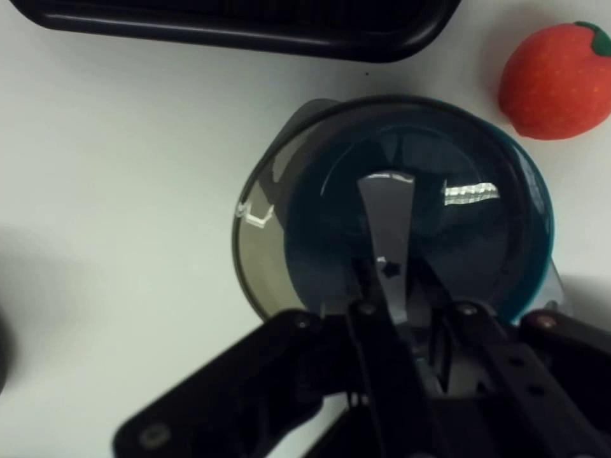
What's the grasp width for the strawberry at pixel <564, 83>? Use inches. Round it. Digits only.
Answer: 2
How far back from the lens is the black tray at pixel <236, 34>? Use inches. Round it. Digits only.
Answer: 10
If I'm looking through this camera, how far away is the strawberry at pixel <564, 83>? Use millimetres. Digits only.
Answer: 206
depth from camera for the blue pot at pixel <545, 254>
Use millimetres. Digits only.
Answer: 180
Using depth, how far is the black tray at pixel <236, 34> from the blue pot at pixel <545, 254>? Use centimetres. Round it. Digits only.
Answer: 18
